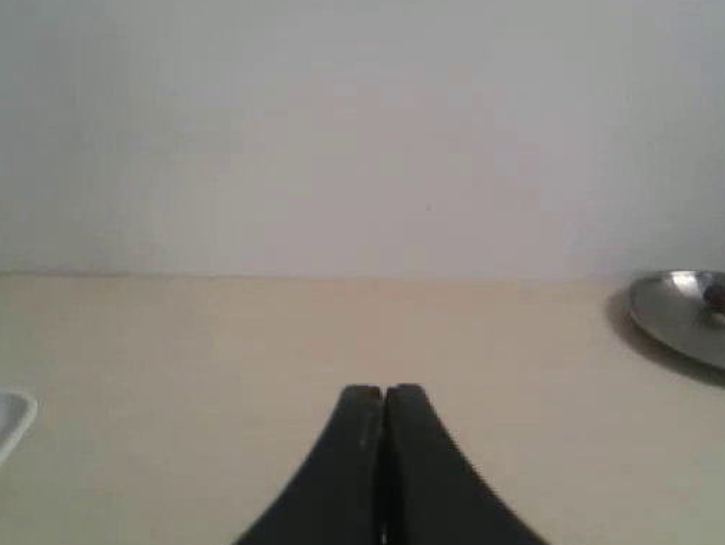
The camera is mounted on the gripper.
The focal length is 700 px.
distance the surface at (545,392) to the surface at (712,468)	12.2 centimetres
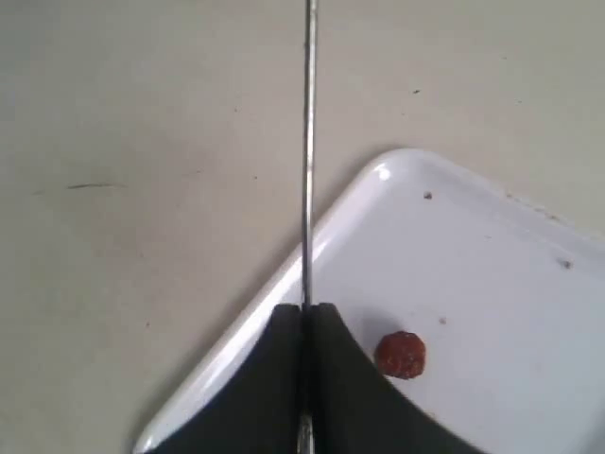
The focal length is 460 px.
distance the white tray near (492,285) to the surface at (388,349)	6.7 centimetres
